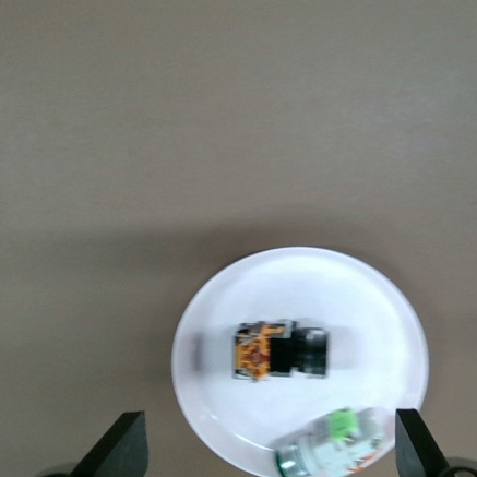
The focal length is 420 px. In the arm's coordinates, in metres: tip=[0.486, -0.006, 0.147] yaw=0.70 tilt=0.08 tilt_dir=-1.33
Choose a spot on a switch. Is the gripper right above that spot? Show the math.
Switch: at (279, 350)
Going straight down, the gripper lands at: (288, 308)
Offset right in the picture ~ -0.006 m
Offset up in the picture ~ -0.023 m
Picture right, in the arm's axes = (cos(yaw), sin(yaw)) = (cos(0.70), sin(0.70)) = (0.765, 0.644)
Picture up, in the arm's axes = (-sin(yaw), cos(yaw)) = (-0.644, 0.765)
Move = offset right * picture right + offset up * picture up = -0.006 * (0.765, 0.644) + (-0.023) * (-0.644, 0.765) = (0.010, -0.021) m
New position = tip + move = (0.486, -0.006) + (0.010, -0.021) = (0.496, -0.027) m
Distance to move = sqrt(0.010**2 + (-0.021)**2) = 0.023 m
Lined up (within 0.02 m)? 0.023 >= 0.02, so no
